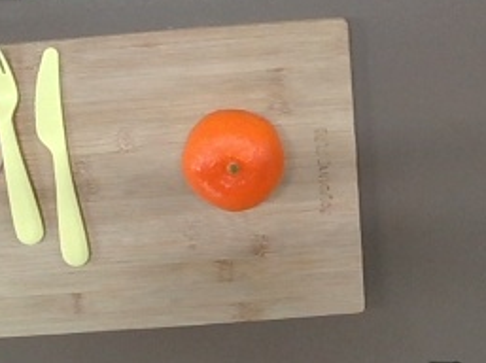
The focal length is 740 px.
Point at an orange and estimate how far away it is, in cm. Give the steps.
Pixel: (235, 159)
Edge pixels: (186, 143), (281, 174)
Size in pixels = √((281 - 186)² + (174 - 143)²) = 100 px
Physical size ≈ 7.2 cm
Distance = focal length · physical size / size in pixels = 740 · 7.2 / 100 = 53.3 cm
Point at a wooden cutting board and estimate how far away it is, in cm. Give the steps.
Pixel: (174, 259)
Edge pixels: (142, 34), (163, 325)
Size in pixels = √((163 - 142)² + (325 - 34)²) = 292 px
Physical size ≈ 23.6 cm
Distance = focal length · physical size / size in pixels = 740 · 23.6 / 292 = 59.8 cm
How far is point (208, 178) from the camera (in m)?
0.521
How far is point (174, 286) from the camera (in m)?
0.592
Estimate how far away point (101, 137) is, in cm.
57.3
